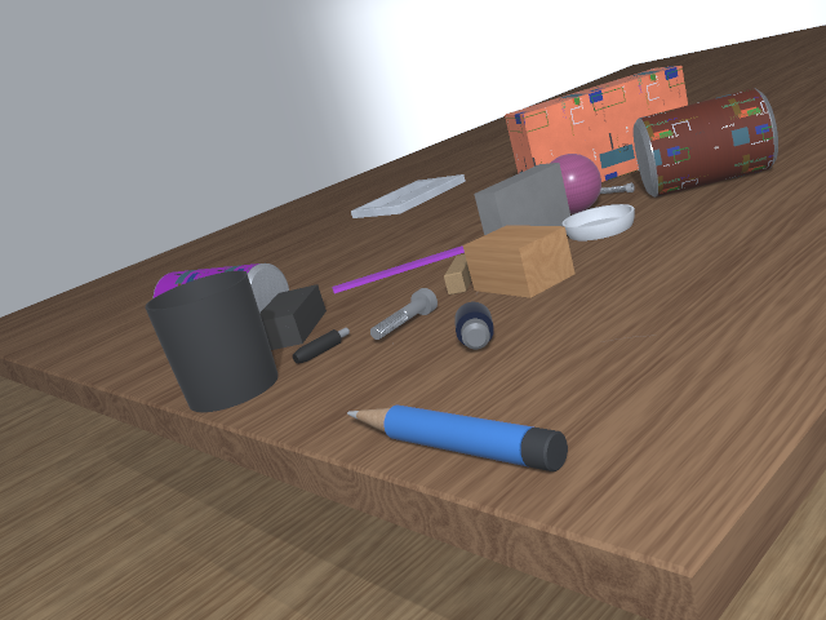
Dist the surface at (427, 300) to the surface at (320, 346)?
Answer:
~9 cm
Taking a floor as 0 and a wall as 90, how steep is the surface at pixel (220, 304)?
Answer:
~89°
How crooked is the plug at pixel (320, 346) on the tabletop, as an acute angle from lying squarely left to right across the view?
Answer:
~43°
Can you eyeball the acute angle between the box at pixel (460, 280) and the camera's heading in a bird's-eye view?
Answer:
~19°
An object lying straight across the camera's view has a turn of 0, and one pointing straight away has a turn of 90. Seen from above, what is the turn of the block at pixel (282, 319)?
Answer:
~81°
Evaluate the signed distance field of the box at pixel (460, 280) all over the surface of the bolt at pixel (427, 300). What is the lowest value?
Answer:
~3 cm
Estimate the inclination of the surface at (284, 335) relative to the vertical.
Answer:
~0°
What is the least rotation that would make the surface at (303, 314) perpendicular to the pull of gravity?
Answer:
~89°
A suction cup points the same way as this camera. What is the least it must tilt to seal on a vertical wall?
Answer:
~17°
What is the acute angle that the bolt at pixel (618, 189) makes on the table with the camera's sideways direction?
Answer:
~39°
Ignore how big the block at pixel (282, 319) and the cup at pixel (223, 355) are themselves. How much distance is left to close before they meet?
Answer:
~3 cm
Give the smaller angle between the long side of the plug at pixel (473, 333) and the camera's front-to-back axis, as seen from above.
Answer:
~6°
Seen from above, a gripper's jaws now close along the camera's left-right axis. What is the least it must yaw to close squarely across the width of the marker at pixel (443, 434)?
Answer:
~42°
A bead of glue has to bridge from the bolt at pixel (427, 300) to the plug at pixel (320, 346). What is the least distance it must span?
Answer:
~3 cm
